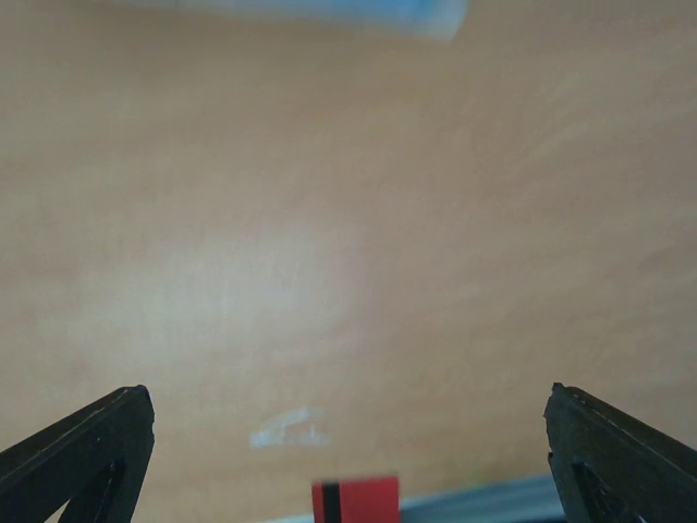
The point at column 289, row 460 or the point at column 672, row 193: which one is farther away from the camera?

the point at column 289, row 460

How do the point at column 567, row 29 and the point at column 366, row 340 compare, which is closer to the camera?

the point at column 567, row 29

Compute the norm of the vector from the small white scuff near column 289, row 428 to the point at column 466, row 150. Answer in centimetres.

17.4 centimetres

